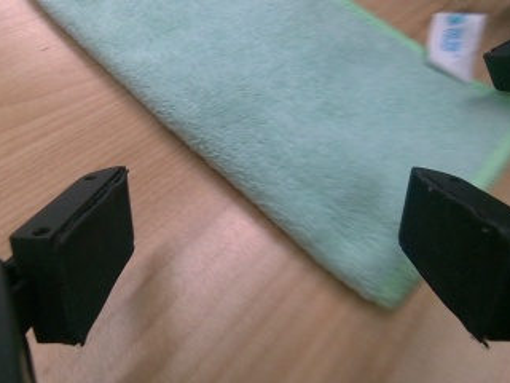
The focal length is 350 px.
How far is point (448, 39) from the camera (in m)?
0.16
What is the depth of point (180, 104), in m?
0.15
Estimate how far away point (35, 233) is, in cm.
6.6
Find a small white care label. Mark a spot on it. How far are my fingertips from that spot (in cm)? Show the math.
Where the fingertips would meet: pixel (260, 176), depth ≈ 10.8 cm
Small white care label: pixel (455, 31), depth ≈ 16.5 cm
Ahead = object depth - fingertip depth = 16.5 - 10.8 = 5.7 cm
Right of the fingertips ≈ 9.6 cm
Down from the fingertips ≈ -7.2 cm
Straight-line distance = sqrt(ahead^2 + right^2 + down^2) = sqrt(5.7^2 + 9.6^2 + (-7.2)^2) = 13.3 cm
